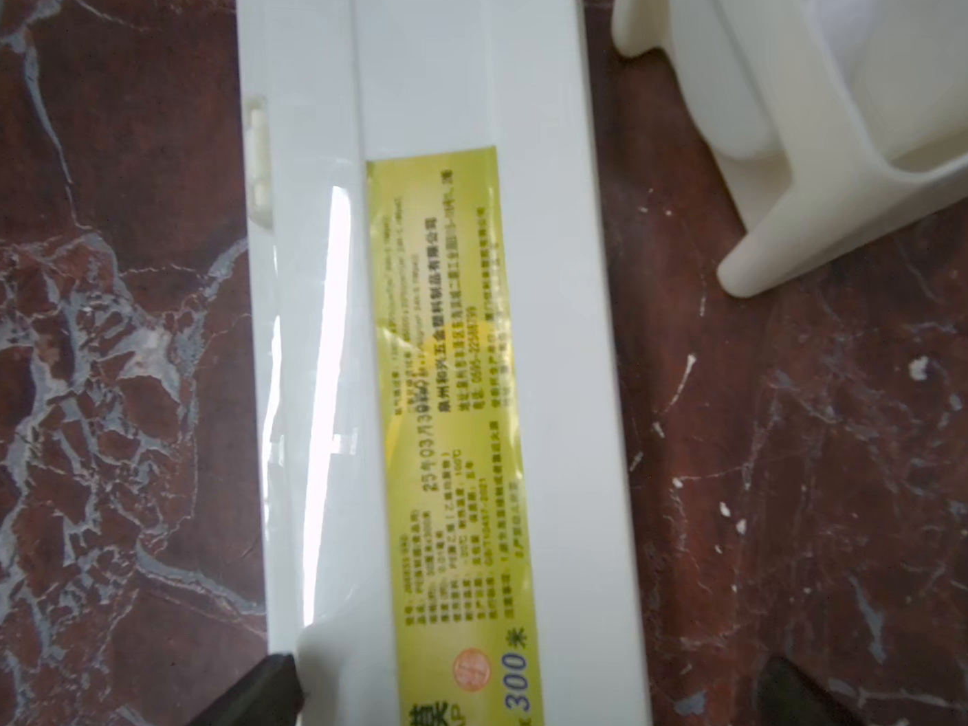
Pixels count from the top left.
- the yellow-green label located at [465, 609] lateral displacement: Left: 0.012 m
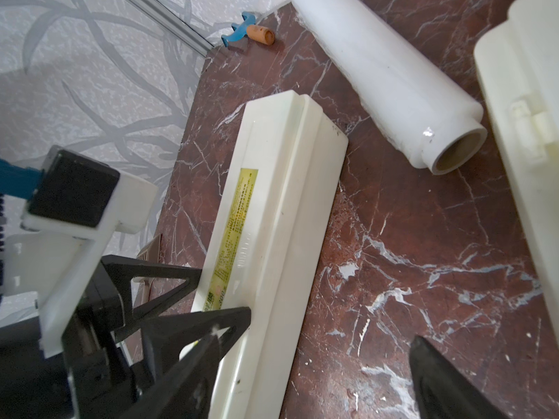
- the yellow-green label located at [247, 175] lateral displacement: Left: 0.060 m
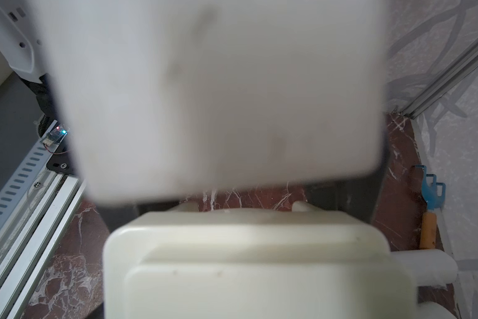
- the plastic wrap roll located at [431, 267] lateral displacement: Right: 0.324 m
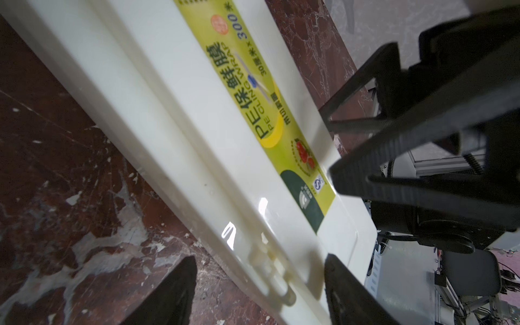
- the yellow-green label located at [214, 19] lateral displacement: Left: 0.019 m
